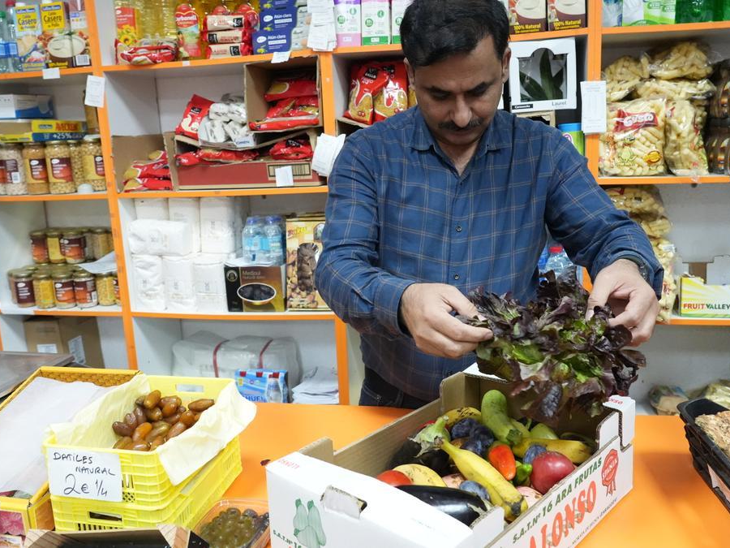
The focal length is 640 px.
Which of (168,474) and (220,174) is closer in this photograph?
(168,474)

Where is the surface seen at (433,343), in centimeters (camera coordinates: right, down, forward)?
(11, 12, 108)

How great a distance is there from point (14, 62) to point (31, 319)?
3.99 ft

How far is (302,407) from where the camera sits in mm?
1623

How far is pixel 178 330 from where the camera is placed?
3.33 meters

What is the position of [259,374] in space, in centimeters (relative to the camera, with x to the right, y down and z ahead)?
(-48, 45, 289)

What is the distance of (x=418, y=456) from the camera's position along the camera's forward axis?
111 cm

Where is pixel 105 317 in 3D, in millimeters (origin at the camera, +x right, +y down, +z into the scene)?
(-1401, 236, 3475)

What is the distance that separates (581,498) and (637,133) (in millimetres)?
1769

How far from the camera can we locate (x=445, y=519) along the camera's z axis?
2.51ft

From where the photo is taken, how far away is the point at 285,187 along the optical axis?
2.64 metres

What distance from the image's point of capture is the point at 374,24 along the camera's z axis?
8.06ft

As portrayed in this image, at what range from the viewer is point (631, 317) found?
110 cm

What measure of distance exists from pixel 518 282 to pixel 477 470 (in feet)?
2.32

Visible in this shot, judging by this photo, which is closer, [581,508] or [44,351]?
[581,508]

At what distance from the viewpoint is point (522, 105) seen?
239 cm

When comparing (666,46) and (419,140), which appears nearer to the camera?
(419,140)

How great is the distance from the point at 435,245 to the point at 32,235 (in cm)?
233

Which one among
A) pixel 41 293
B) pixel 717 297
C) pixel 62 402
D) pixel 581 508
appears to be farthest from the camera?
pixel 41 293

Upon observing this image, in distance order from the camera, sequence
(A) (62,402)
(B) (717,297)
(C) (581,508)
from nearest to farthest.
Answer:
1. (C) (581,508)
2. (A) (62,402)
3. (B) (717,297)

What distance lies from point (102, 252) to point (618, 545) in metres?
2.78

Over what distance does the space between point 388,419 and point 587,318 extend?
627 millimetres

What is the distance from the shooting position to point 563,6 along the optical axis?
90.8 inches
